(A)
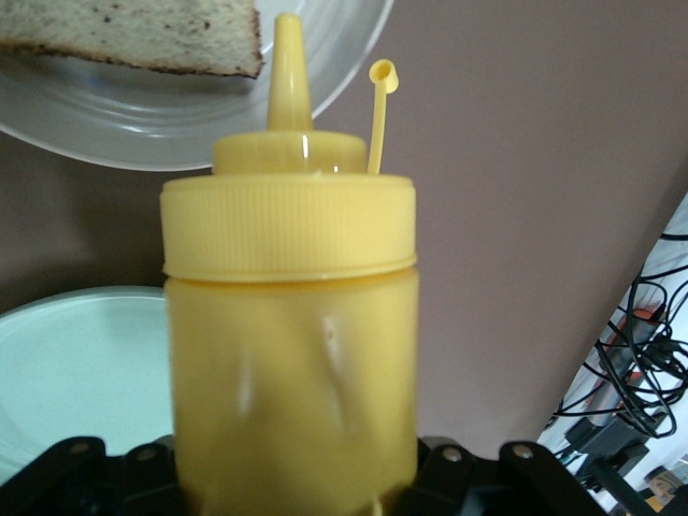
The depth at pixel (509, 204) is 0.32 meters.
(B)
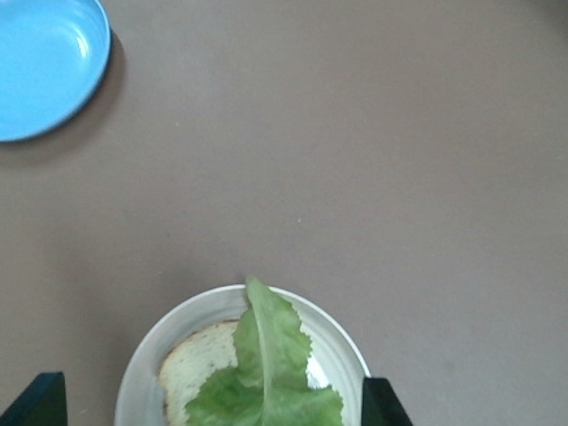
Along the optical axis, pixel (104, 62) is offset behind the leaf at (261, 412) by 0.13 meters.
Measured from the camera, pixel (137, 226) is 0.46 meters away.
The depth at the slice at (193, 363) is 0.40 meters.
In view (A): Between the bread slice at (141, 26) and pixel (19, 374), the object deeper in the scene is pixel (19, 374).
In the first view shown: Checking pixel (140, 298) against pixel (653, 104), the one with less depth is pixel (140, 298).
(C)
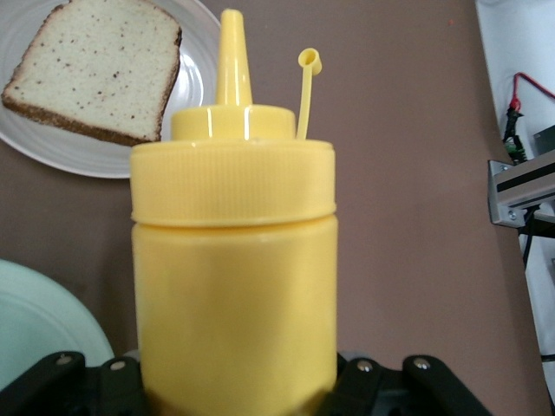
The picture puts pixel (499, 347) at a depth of 0.34 meters.
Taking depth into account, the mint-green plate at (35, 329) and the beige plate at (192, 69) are 0.23 meters apart.
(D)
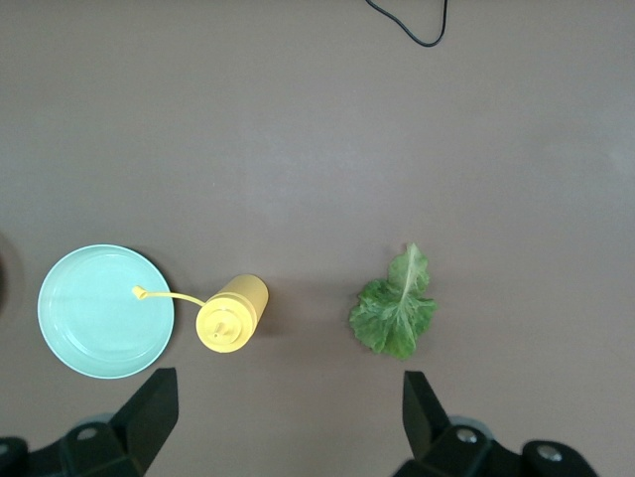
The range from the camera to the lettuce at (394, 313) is 0.56 meters.
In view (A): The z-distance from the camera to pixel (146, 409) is 0.28 meters.
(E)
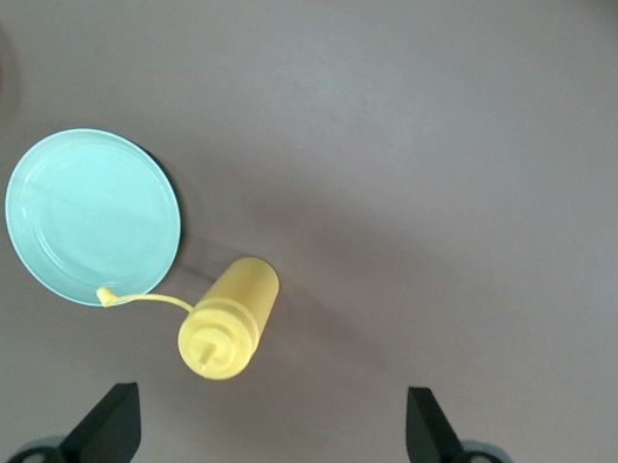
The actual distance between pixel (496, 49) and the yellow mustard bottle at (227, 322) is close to 0.38 meters.
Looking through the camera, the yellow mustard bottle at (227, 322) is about 0.36 meters away.
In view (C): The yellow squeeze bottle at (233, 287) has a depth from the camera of 0.08 meters.
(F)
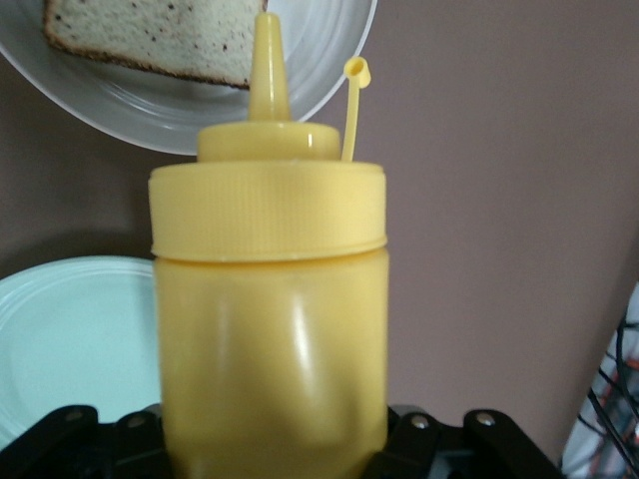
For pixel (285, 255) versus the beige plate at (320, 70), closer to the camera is pixel (285, 255).
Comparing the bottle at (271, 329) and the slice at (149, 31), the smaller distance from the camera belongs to the bottle.
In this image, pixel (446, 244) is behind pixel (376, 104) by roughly 0.06 meters.
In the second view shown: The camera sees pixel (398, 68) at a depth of 0.48 meters.
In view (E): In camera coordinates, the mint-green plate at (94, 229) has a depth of 0.52 meters.
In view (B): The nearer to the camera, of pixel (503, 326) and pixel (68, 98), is pixel (503, 326).
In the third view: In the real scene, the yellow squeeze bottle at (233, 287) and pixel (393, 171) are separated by 0.31 meters, point to point.
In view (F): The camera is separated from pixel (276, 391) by 0.08 meters.
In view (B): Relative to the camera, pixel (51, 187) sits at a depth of 0.48 meters.
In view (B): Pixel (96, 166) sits 0.48 meters from the camera.
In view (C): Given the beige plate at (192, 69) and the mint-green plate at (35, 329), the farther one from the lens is the beige plate.
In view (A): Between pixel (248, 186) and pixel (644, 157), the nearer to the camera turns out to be pixel (248, 186).
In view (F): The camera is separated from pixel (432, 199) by 0.30 meters.
